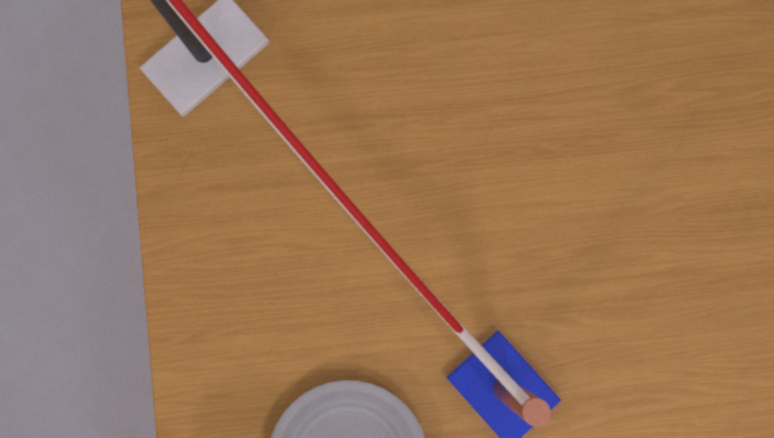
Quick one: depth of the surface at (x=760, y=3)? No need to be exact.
Looks like 960 mm.

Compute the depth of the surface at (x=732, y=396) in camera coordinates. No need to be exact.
Its depth is about 919 mm.

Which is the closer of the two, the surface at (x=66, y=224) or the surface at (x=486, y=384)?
The surface at (x=486, y=384), it seems.

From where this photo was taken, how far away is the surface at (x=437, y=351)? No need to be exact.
Looks like 923 mm.

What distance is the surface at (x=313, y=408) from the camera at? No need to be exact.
904 mm.

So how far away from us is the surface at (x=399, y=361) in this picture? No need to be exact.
About 922 mm.

